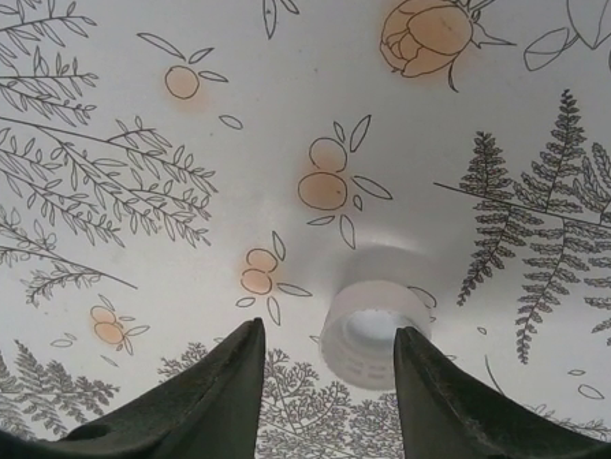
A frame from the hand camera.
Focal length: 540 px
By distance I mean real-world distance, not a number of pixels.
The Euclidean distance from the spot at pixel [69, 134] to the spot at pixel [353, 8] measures 8 cm.
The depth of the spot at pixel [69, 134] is 15 cm.
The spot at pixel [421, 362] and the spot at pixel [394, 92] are 6 cm apart.
